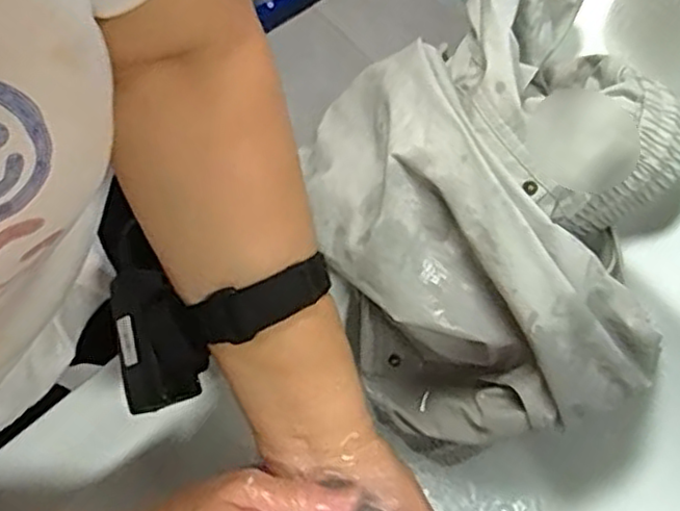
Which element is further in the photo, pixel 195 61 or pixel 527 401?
pixel 527 401

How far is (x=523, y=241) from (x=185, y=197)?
17.9cm

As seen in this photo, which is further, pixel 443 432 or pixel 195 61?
pixel 443 432

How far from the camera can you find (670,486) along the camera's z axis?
487 millimetres

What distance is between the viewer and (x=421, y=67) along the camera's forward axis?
444 mm

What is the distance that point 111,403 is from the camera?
431 mm

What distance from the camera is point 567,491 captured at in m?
0.515

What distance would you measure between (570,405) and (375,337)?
0.135 metres

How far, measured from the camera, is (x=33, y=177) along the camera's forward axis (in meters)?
0.214

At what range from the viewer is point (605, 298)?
40.5cm

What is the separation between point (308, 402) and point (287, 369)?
2.0 centimetres

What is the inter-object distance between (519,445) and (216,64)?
36.8 cm

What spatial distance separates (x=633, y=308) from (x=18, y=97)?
1.121 ft

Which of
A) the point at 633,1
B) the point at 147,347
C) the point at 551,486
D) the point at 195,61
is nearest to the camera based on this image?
the point at 195,61

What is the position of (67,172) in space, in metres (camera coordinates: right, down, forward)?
(-0.084, -0.026, 0.227)

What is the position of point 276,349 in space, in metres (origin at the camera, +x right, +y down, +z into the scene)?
(-0.031, 0.046, 0.356)

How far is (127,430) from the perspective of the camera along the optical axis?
17.33 inches

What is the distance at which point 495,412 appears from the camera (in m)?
0.450

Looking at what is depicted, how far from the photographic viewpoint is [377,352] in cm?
48.6

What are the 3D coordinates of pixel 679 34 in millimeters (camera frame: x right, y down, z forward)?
(221, -143, 443)

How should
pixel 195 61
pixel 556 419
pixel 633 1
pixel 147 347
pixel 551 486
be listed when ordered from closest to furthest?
pixel 195 61, pixel 147 347, pixel 556 419, pixel 633 1, pixel 551 486

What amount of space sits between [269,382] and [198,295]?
2.22 inches

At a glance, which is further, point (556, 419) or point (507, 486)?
point (507, 486)
